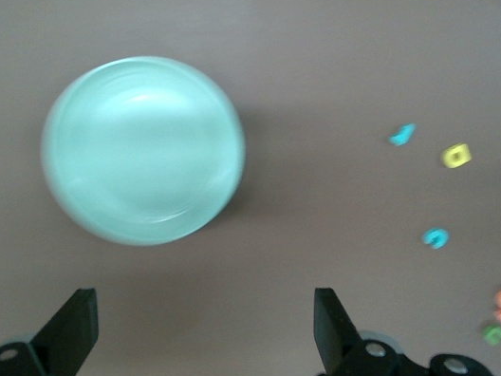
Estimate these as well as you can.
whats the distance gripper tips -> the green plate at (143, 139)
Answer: Approximately 0.260 m.
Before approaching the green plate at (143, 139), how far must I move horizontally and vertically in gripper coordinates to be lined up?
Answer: 0.083 m left and 0.061 m up.
